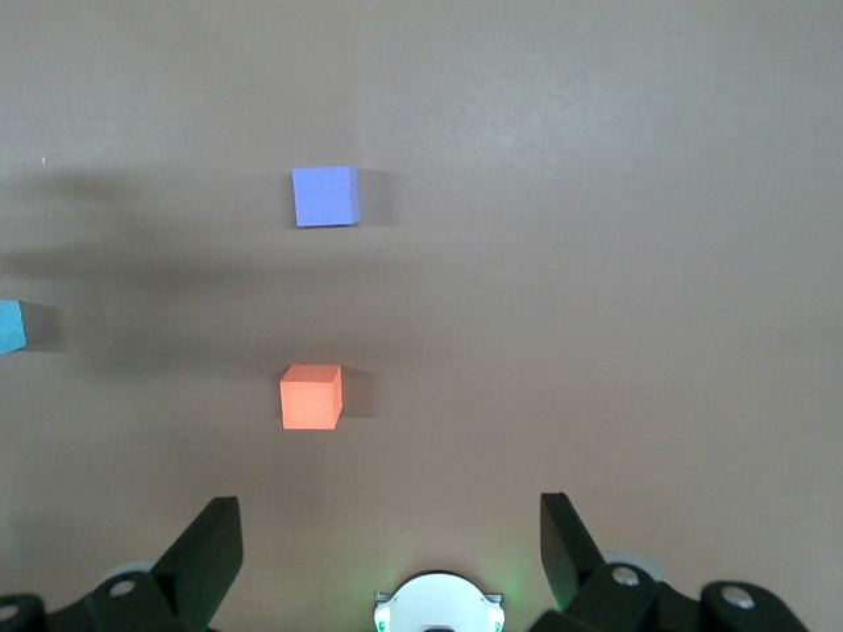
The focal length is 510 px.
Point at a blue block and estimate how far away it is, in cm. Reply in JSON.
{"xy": [326, 191], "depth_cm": 53.7}
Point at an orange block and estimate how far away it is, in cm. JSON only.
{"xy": [311, 387], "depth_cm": 59.4}
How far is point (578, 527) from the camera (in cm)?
12.5
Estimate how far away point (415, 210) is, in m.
0.60
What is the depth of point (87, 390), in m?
0.67
